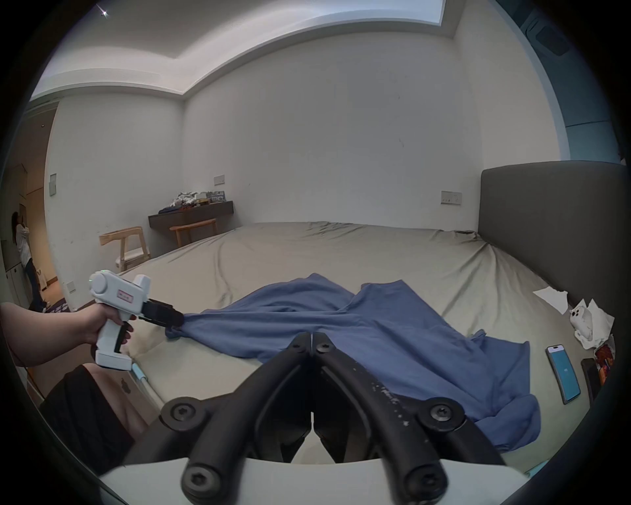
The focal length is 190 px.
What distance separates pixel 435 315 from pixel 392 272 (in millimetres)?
265

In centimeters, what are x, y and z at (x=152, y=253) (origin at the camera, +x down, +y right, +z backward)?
(0.6, -197.6, -169.7)

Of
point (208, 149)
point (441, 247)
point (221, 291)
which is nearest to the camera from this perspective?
point (221, 291)

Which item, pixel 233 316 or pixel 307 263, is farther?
pixel 307 263

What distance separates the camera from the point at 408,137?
3.594ft

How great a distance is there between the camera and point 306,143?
4.475ft

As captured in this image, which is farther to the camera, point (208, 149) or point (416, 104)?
point (208, 149)

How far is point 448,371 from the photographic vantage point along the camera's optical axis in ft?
0.704

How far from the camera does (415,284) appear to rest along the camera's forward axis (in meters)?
0.520

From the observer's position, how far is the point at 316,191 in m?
1.472

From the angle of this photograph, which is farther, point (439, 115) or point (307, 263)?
point (439, 115)

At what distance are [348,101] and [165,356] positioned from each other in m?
1.752

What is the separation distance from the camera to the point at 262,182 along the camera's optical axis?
1610 mm

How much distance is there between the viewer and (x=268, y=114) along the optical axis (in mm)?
1372

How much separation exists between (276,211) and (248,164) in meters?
0.561

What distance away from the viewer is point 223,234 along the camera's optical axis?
4.458ft

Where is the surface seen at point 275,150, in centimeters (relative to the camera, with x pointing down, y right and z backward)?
(-91.1, -35.2, -146.8)

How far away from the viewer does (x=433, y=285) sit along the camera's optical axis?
1.648 feet

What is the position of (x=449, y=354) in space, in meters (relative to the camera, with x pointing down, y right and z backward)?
(0.184, 0.242, -0.247)

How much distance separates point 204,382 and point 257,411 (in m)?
0.303

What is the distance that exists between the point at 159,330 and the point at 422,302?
0.669 m

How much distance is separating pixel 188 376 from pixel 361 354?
31.8 cm

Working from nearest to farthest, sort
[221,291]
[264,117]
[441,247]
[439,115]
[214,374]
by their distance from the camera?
[214,374] → [221,291] → [441,247] → [439,115] → [264,117]
